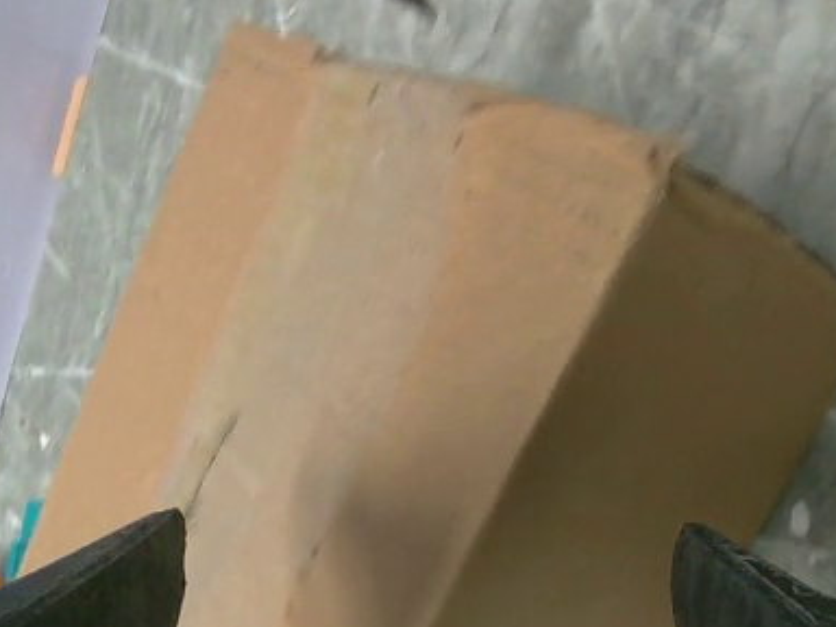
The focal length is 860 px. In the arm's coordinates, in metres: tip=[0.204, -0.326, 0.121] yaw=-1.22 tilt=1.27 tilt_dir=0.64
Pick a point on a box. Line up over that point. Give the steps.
Box: at (447, 345)
Where the gripper would land: (438, 542)
Offset right in the picture: about 0.004 m
Offset up in the picture: about 0.036 m
Picture right, in the arm's axes = (cos(yaw), sin(yaw)) = (cos(-1.22), sin(-1.22)) = (0.344, -0.939)
Picture up, in the arm's axes = (-sin(yaw), cos(yaw)) = (0.939, 0.344)
Move = offset right * picture right + offset up * picture up = 0.004 * (0.344, -0.939) + 0.036 * (0.939, 0.344) = (0.035, 0.009) m
New position = tip + move = (0.204, -0.326) + (0.035, 0.009) = (0.239, -0.317) m
Distance to move = sqrt(0.035^2 + 0.009^2) = 0.036 m
Already lined up (within 0.02 m)? 0.036 >= 0.02, so no
